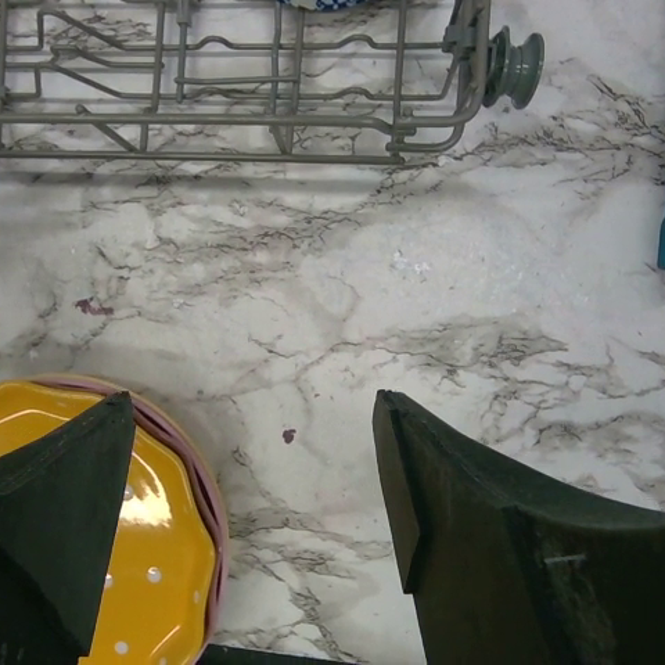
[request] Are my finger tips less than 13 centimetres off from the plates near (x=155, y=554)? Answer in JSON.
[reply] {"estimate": false}
